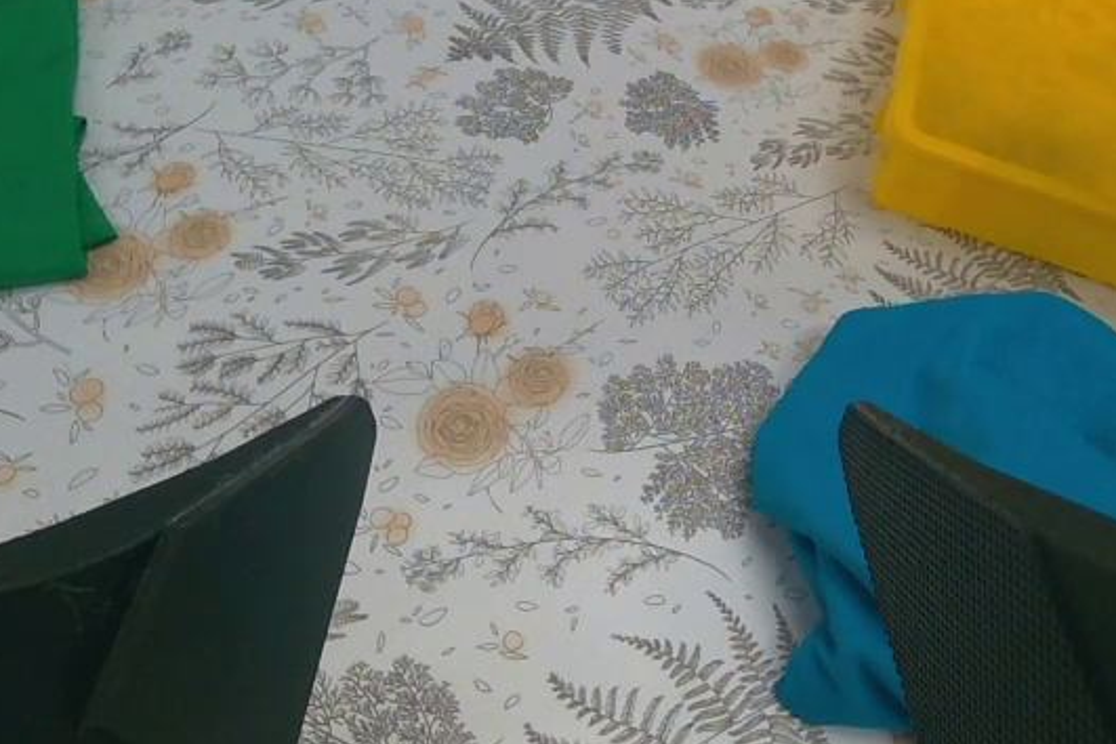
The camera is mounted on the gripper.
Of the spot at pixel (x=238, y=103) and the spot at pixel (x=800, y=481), the spot at pixel (x=800, y=481) is higher.
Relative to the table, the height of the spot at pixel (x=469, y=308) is 0.0 inches.
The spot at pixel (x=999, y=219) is 1.1 inches above the table.
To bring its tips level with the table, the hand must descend 7.9 inches.
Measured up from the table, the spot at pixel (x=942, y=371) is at 2.1 inches.
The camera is 13.2 inches above the table.
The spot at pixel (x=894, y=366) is 1.5 inches above the table.
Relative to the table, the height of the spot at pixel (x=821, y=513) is 1.6 inches.
